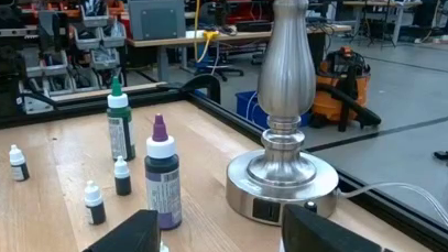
[request] Counting the small bottle at pixel 162,159 and the white cap at pixel 94,198, how many lie further left in the image than the white cap at pixel 94,198: none or one?
A: none
B: one
[reply] A
[request] Suppose the white cap at pixel 94,198 was accidentally set down in the small bottle at pixel 162,159's spot. To return it, should it go left or right in this view?
A: left
B: right
[reply] A
